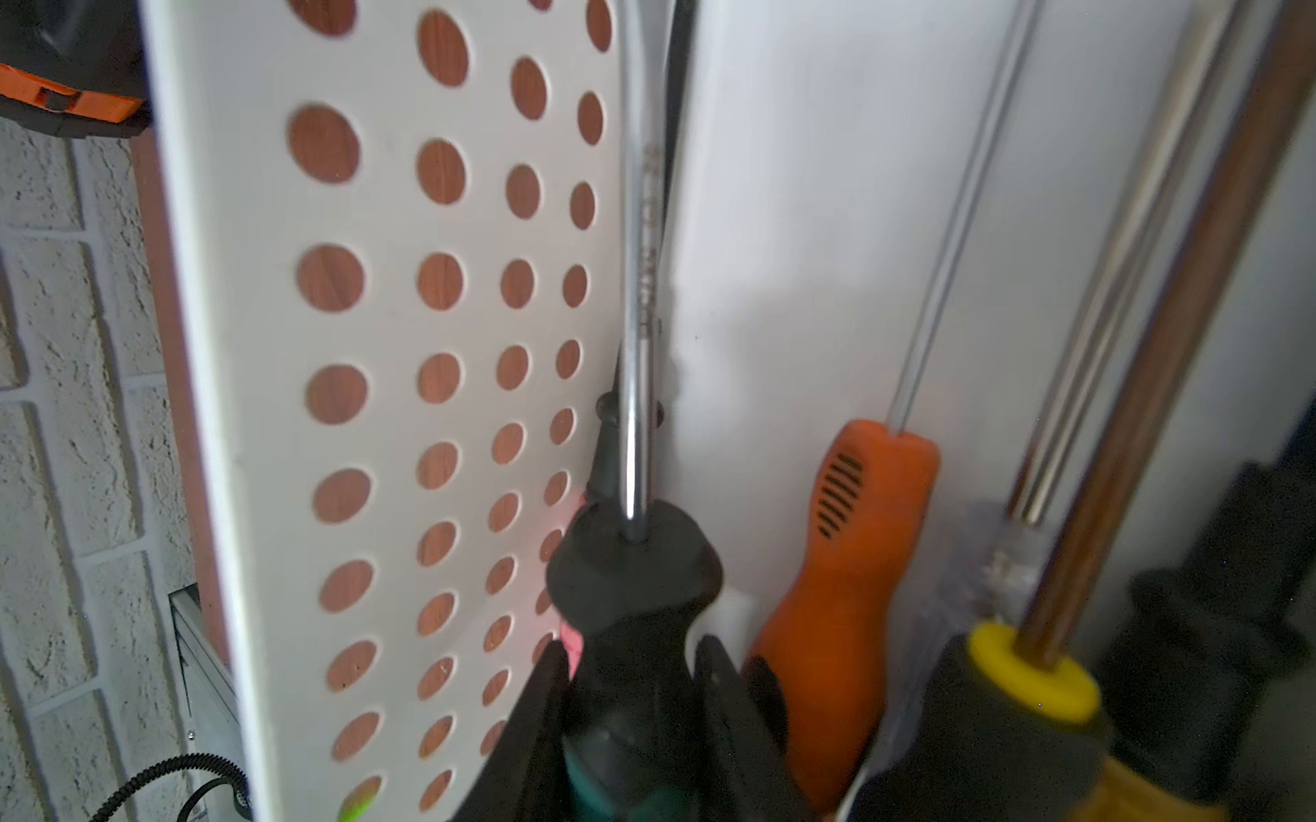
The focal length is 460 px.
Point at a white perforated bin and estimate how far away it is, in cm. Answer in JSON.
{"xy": [244, 64], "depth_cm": 4.8}
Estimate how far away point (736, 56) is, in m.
0.092
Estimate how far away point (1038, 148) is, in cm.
7.1
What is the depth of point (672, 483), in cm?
11.8
